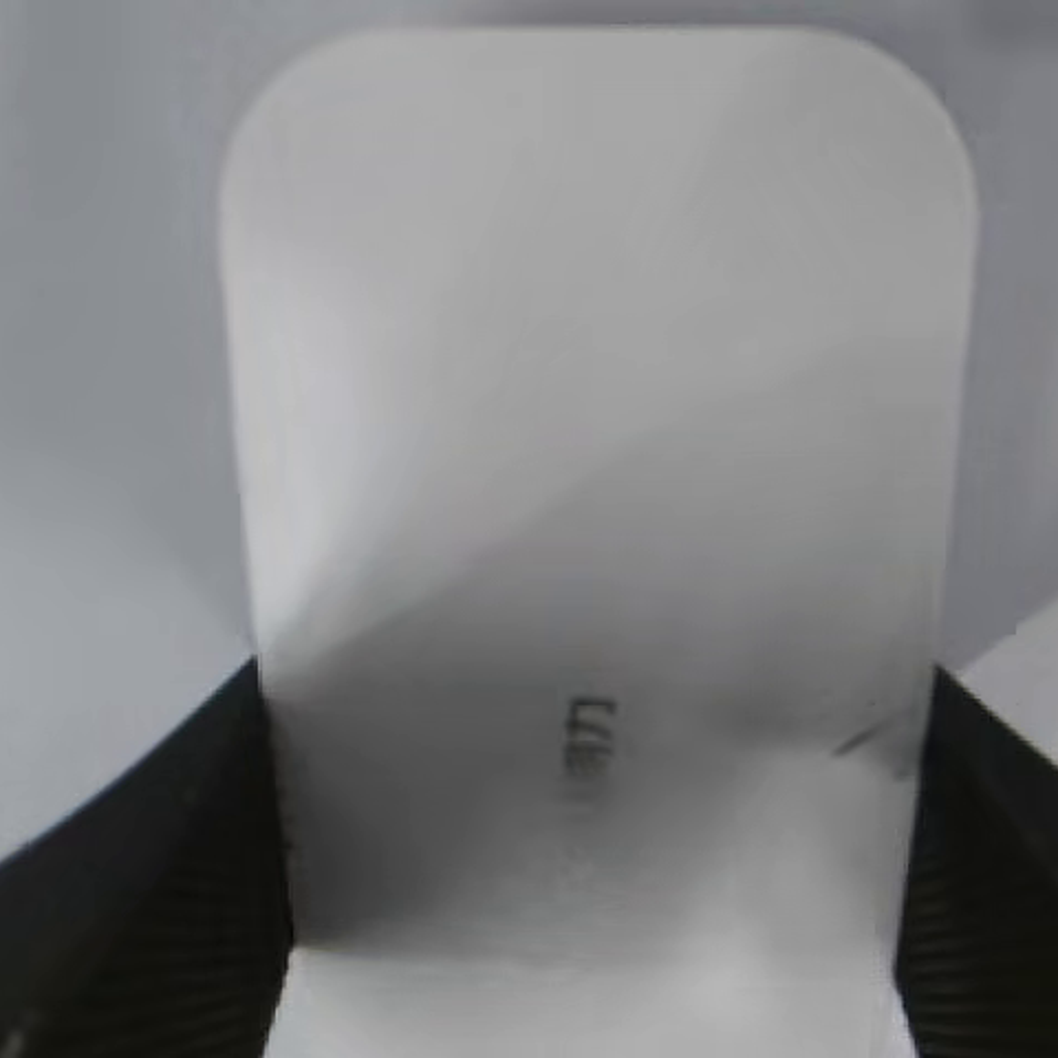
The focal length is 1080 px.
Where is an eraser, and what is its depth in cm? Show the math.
Position in the image: (596, 395)
Opposite edges: (247, 543), (946, 543)
Size in the image = 946 - 247 = 699 px
Physical size ≈ 6.1 cm
Distance = focal length * physical size / size in the image = 1080 * 6.1 / 699 = 9.4 cm
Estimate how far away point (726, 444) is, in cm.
9.0
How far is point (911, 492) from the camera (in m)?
0.091
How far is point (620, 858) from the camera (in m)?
0.101
